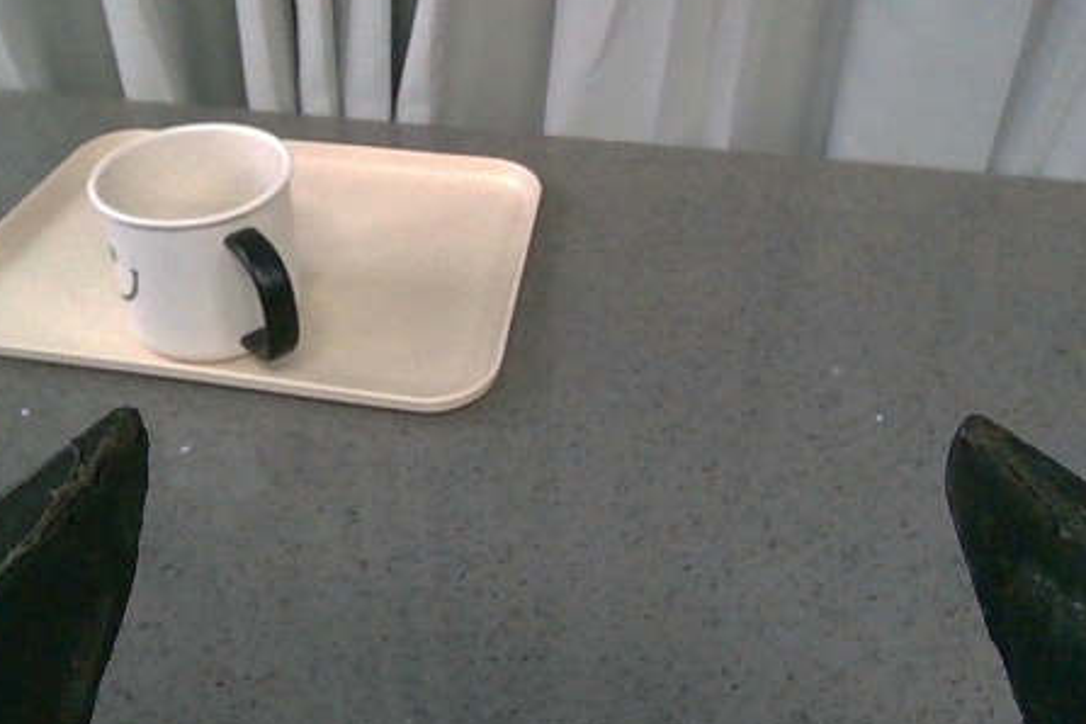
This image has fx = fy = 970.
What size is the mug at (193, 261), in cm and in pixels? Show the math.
Actual size ≈ 11.9 cm
Endpoints: (186, 127), (199, 360)
Size in pixels = sqrt((199 - 186)^2 + (360 - 127)^2) = 233 px
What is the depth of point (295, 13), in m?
0.678
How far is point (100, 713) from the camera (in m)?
0.327
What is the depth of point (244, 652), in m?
0.345
